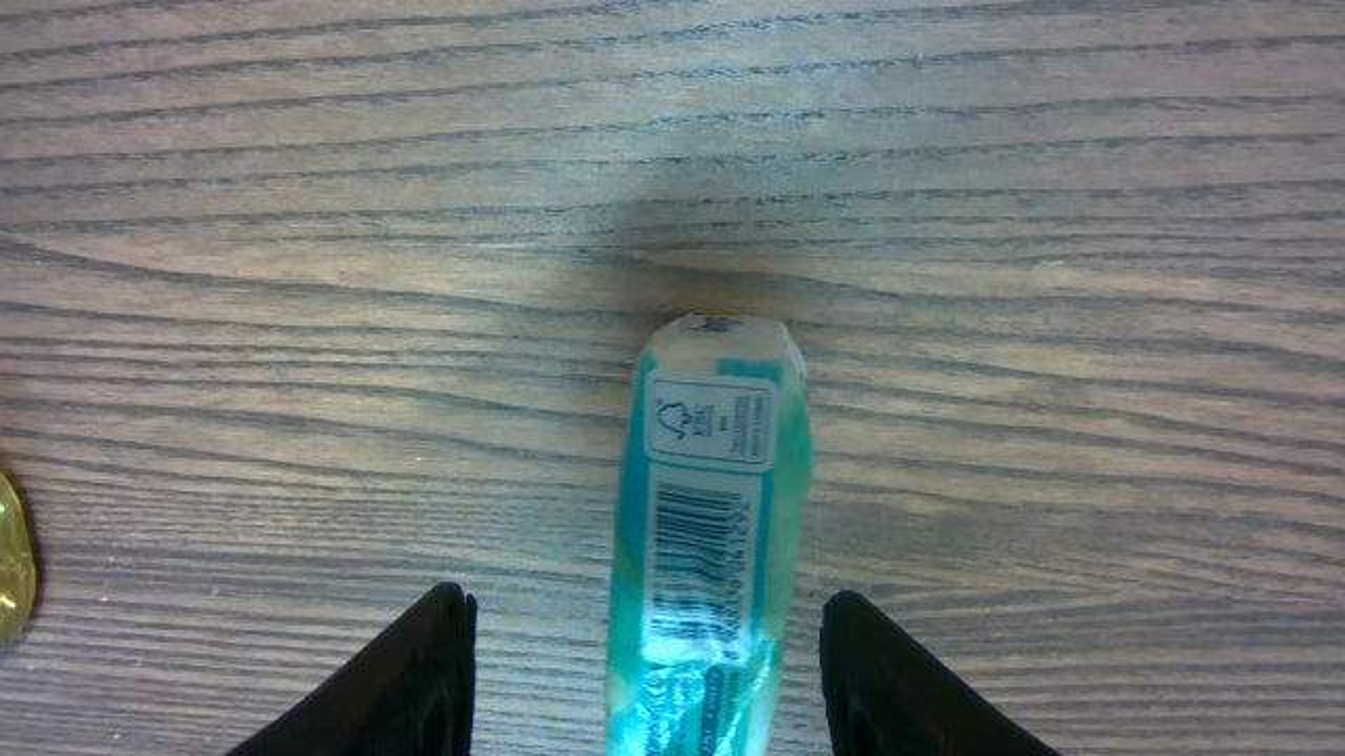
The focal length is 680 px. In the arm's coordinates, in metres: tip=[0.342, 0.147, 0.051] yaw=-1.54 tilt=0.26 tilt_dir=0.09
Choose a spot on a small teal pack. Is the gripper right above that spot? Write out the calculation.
Small teal pack: at (717, 473)
Spot straight below the gripper: (665, 615)
Error right in the image ≈ 0.007 m
Error up in the image ≈ 0.022 m
Image right, in the arm's axes = (cos(yaw), sin(yaw)) = (cos(-1.54), sin(-1.54)) = (0.031, -1.000)
Image up, in the arm's axes = (-sin(yaw), cos(yaw)) = (1.000, 0.031)
Move = error right · image right + error up · image up = 0.007 · (0.031, -1.000) + 0.022 · (1.000, 0.031) = (0.022, -0.006) m
Goal = tip + move = (0.342, 0.147) + (0.022, -0.006) = (0.364, 0.141) m
Distance to move = √(0.022² + (-0.006)²) = 0.023 m
Lined up (within 0.02 m)? 0.023 ≥ 0.02, so no
